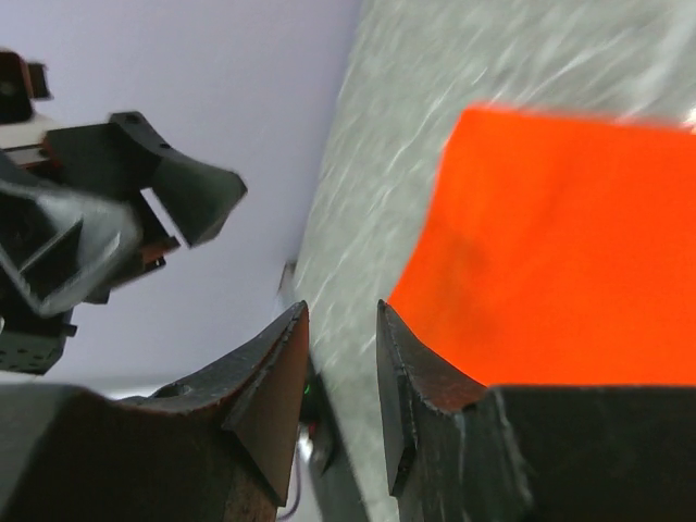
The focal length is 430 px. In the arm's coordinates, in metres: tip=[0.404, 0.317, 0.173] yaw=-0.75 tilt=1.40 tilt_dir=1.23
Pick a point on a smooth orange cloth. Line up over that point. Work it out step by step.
Smooth orange cloth: at (549, 274)
Going straight down, the gripper lands at: (626, 327)
Offset right in the picture ≈ -0.042 m
Offset up in the picture ≈ 0.035 m
Picture right, in the arm's axes = (cos(yaw), sin(yaw)) = (cos(-0.75), sin(-0.75)) = (0.732, -0.682)
Picture up, in the arm's axes = (-sin(yaw), cos(yaw)) = (0.682, 0.732)
Move = offset right × picture right + offset up × picture up = -0.042 × (0.732, -0.682) + 0.035 × (0.682, 0.732) = (-0.007, 0.054) m
Target = tip + move = (0.404, 0.317) + (-0.007, 0.054) = (0.397, 0.371) m
Distance to move = √((-0.007)² + 0.054²) = 0.054 m
Lined up to begin with (within 0.02 m)? 0.054 ≥ 0.02, so no
